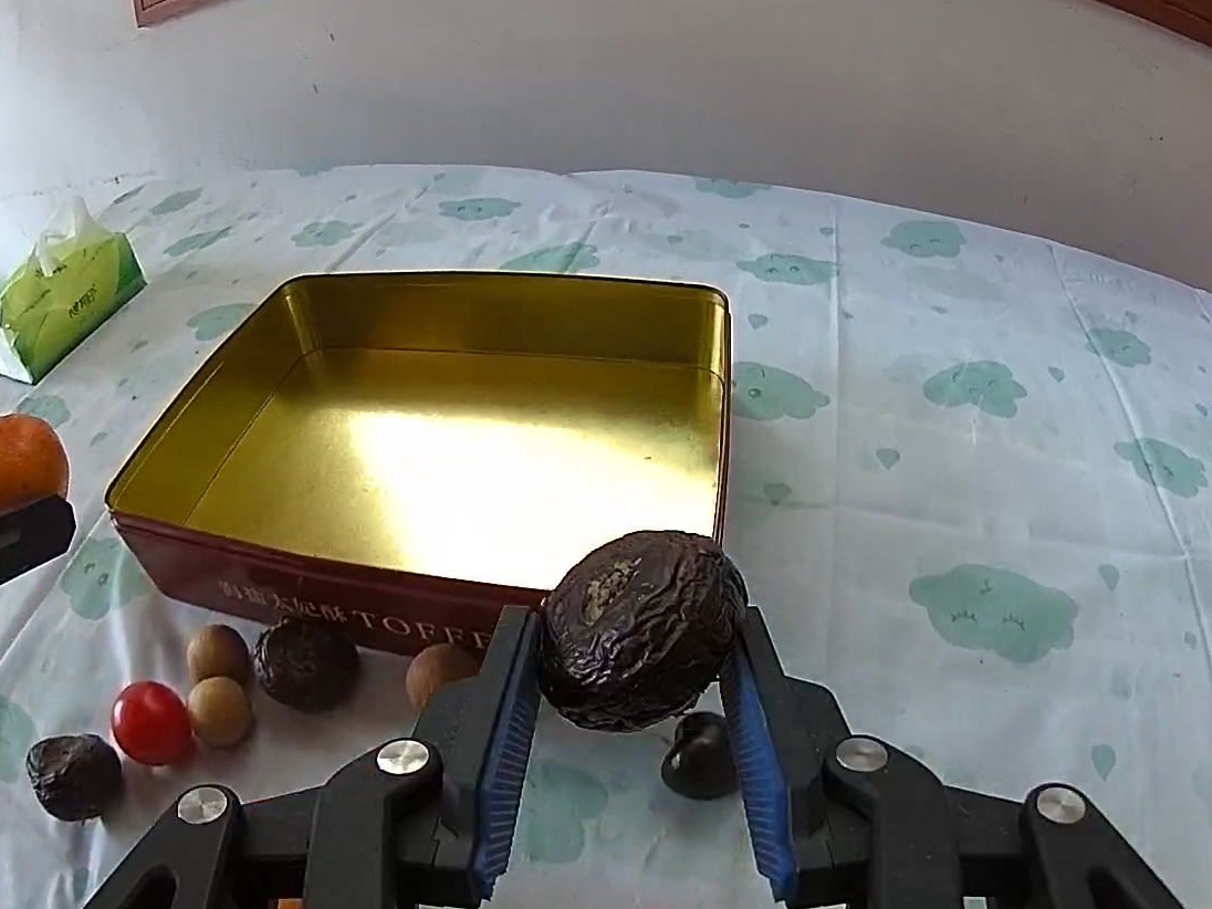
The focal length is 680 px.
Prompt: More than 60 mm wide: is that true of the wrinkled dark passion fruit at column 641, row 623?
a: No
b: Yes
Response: a: No

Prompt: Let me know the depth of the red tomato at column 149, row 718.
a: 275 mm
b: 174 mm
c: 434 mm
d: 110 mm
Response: b: 174 mm

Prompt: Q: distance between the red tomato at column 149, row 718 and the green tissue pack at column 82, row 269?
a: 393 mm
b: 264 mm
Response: a: 393 mm

